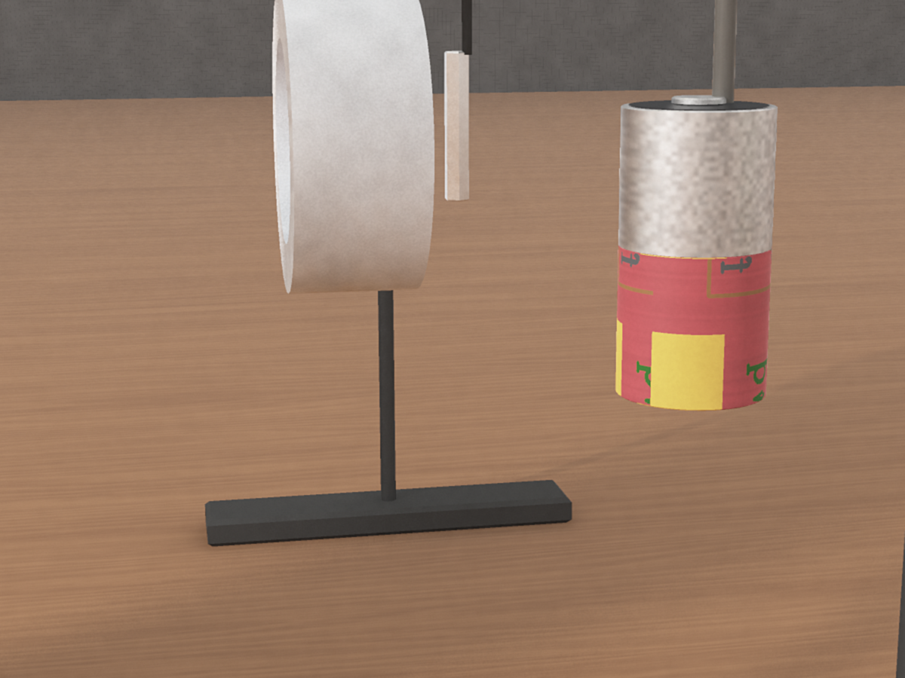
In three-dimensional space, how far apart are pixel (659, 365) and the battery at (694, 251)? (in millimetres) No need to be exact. Somewhere around 20 mm.
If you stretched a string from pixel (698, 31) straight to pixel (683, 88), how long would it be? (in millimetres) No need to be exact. approx 143 mm
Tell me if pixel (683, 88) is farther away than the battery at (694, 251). Yes
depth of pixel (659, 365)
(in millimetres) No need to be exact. 259 mm or so.
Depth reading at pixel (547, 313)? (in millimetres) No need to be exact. I'd estimate 1150 mm.
